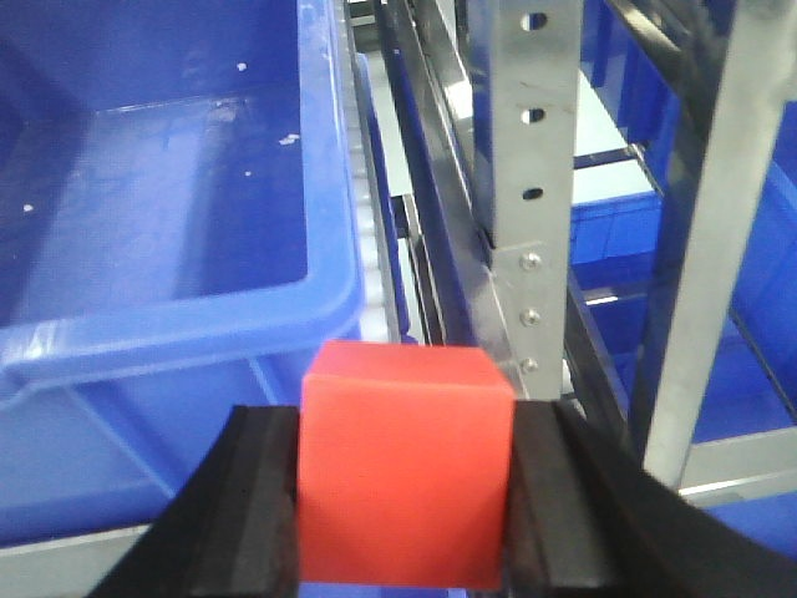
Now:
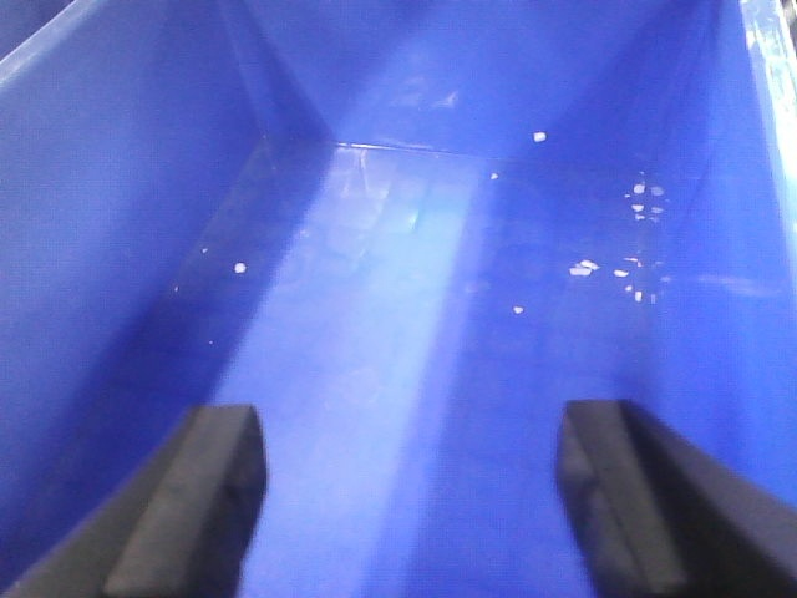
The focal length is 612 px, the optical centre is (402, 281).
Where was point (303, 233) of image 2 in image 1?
[74, 175]
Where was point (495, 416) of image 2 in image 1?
[240, 233]
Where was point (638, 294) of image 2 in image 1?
hidden
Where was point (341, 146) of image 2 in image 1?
[96, 113]
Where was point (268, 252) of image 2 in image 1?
[49, 193]
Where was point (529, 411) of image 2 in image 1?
[263, 223]
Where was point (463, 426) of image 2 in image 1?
[219, 245]
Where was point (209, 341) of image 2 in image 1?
[13, 257]
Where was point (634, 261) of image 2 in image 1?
hidden
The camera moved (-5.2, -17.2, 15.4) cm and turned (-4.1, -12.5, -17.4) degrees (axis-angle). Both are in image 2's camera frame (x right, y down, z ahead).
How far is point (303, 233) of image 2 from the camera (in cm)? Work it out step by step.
In image 1: (74, 175)
Lens distortion: small
With the camera's turn undone = (74, 175) rotated by (4.1, 12.5, 17.4) degrees = (273, 71)
Parallax in y = 71 - 233 = -162 px
Pixels from centre = 71 - 281 = -210 px
Depth = (focal length · move down - pixels from centre · move ahead) / parallax = (612 · (-17.2) - (-210) · 15.4) / (-162) = (-10526.4 - (-3234)) / (-162) = -7292.4 / (-162) = 45.0 cm
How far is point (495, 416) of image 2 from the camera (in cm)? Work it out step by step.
In image 1: (240, 233)
Lens distortion: small
With the camera's turn undone = (240, 233) rotated by (4.1, 12.5, 17.4) degrees = (402, 166)
Parallax in y = 166 - 416 = -250 px
Pixels from centre = 166 - 281 = -115 px
Depth = (focal length · move down - pixels from centre · move ahead) / parallax = (612 · (-17.2) - (-115) · 15.4) / (-250) = (-10526.4 - (-1771)) / (-250) = -8755.4 / (-250) = 35.0 cm
